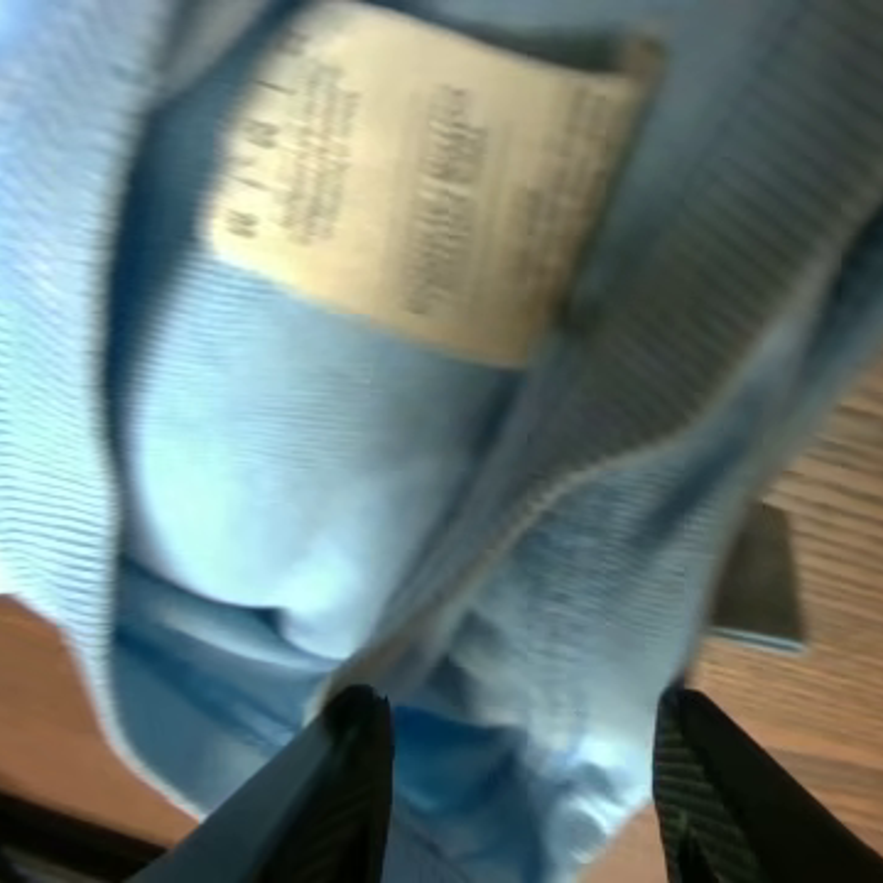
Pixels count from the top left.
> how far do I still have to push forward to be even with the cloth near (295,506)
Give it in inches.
0.7 in
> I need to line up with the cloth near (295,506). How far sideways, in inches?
1.1 in to the left
